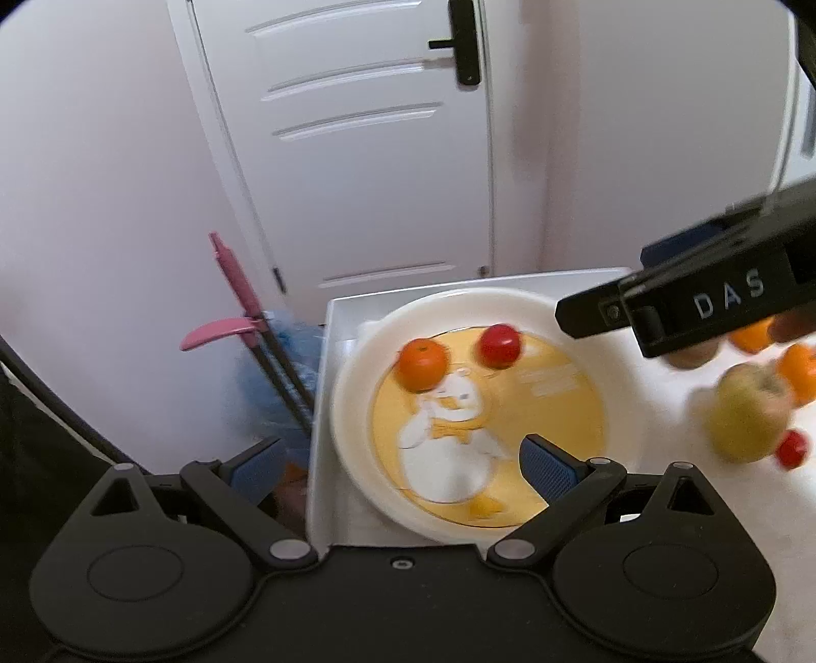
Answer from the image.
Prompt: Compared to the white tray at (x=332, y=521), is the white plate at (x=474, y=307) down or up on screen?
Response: up

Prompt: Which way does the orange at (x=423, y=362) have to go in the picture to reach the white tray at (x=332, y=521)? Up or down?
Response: down

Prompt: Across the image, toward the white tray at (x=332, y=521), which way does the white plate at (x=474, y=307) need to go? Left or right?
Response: left

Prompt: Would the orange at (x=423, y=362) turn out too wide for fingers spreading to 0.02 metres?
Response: yep

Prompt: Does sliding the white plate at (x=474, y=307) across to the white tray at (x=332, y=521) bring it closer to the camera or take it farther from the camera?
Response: closer

